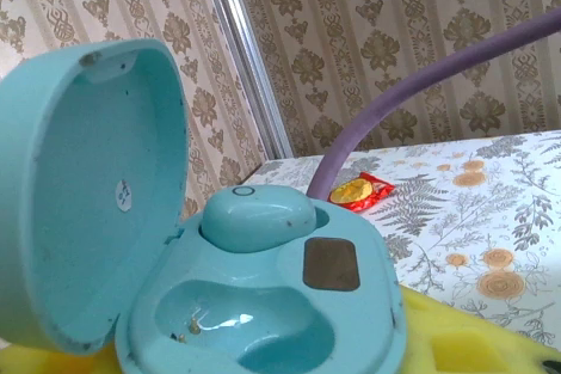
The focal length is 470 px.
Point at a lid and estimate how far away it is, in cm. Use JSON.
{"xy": [73, 172], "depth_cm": 6.7}
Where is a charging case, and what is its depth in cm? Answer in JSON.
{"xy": [277, 333], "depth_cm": 6.5}
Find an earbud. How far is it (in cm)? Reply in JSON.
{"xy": [246, 219], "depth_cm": 8.3}
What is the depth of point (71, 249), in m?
0.067
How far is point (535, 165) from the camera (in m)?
0.593
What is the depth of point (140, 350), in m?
0.059
